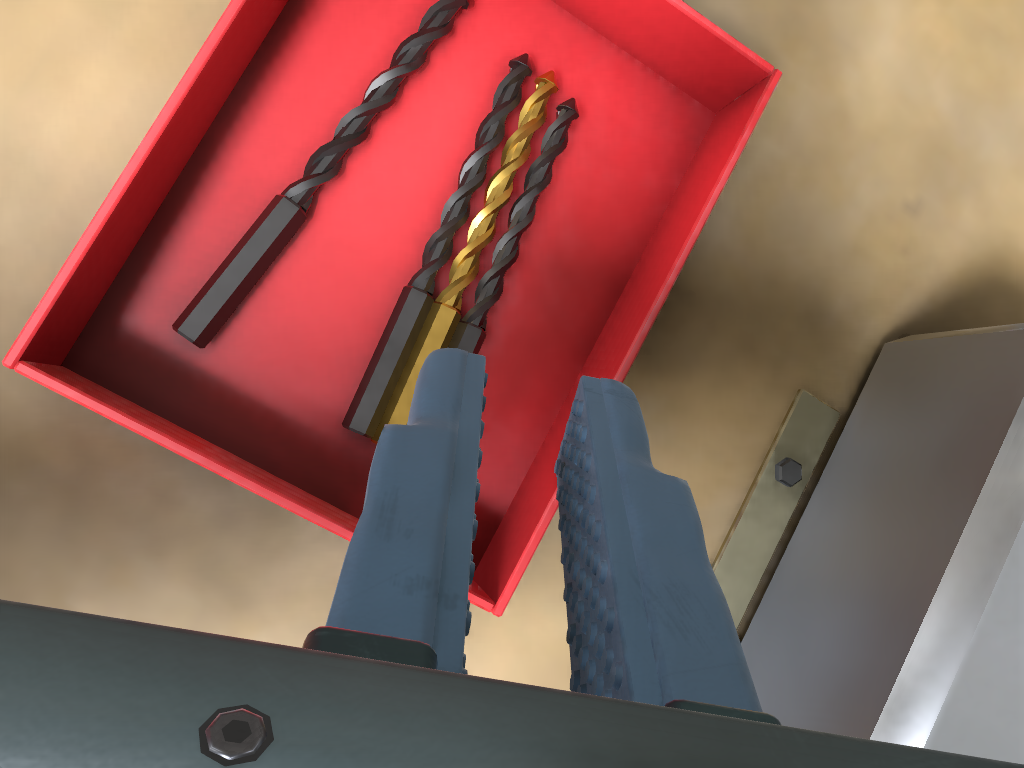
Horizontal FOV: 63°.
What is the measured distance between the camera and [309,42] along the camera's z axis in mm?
253

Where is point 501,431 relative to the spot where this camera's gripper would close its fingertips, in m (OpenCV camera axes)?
(-0.005, 0.010, 0.113)

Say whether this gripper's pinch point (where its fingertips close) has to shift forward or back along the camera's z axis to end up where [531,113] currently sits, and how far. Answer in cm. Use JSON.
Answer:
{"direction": "forward", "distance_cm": 11.0}

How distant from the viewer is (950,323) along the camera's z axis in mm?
311

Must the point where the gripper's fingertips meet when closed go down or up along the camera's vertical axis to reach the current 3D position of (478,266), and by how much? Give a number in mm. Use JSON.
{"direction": "up", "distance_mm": 41}

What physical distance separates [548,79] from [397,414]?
115 millimetres

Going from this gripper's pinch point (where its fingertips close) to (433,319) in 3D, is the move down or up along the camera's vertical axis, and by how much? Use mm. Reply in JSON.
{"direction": "up", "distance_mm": 24}

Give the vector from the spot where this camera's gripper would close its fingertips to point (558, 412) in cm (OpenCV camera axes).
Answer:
(1.3, 0.4, 11.7)

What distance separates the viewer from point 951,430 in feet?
0.80

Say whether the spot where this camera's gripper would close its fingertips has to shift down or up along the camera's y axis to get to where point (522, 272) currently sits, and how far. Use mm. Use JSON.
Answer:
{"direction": "up", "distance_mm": 41}

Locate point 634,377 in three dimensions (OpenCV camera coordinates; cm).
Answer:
(4.1, -0.2, 28.1)

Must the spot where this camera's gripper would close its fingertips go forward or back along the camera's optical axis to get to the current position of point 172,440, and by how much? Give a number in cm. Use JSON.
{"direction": "forward", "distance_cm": 5.6}

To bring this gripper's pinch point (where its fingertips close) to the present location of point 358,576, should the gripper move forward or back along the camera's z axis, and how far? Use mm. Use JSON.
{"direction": "back", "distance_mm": 63}

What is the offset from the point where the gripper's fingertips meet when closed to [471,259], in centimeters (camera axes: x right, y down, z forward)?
(-1.4, -4.3, 10.5)

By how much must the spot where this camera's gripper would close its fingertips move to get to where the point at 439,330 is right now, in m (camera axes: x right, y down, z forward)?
(-0.024, -0.021, 0.100)

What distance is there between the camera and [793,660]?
0.826ft

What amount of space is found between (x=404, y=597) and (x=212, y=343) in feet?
0.58

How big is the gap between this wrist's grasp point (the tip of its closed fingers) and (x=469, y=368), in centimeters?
1.7

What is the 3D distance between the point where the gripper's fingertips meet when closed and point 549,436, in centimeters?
11.3
